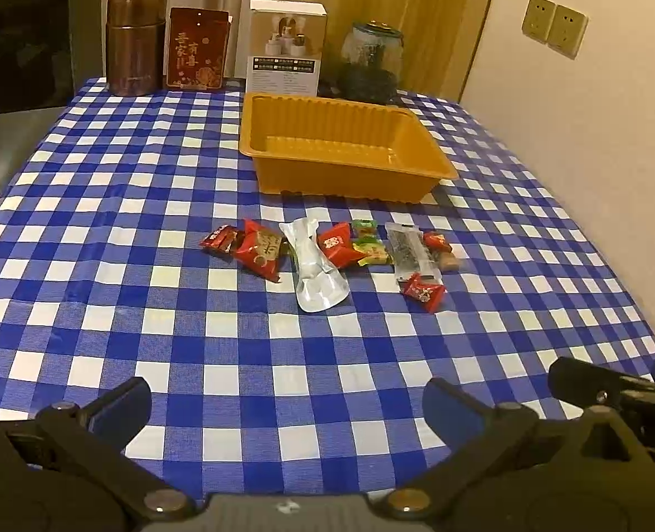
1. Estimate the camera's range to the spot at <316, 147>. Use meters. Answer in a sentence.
Along the camera's viewing axis, the spot at <316, 147> is 0.624 m out.
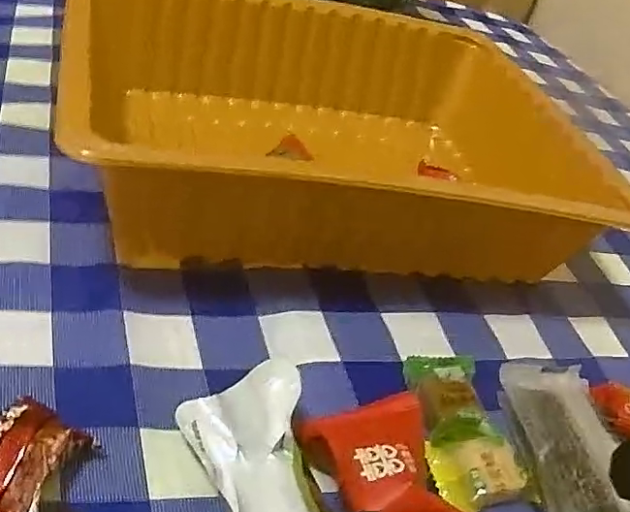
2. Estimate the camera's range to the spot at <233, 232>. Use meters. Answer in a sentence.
Along the camera's viewing axis, the spot at <233, 232> is 0.287 m out.
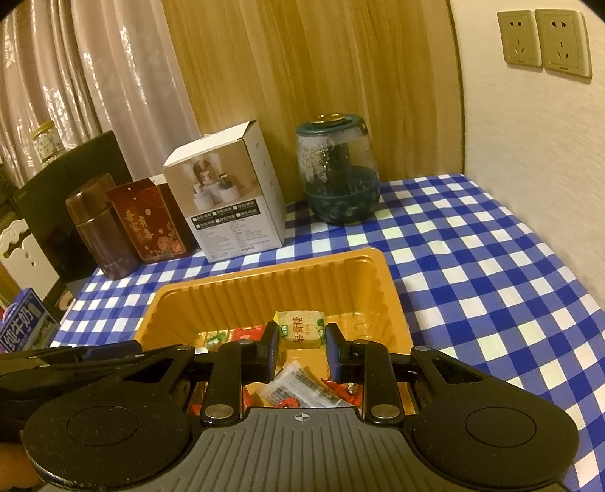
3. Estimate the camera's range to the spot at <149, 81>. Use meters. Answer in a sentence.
Along the camera's viewing axis, the spot at <149, 81> is 1.025 m out.
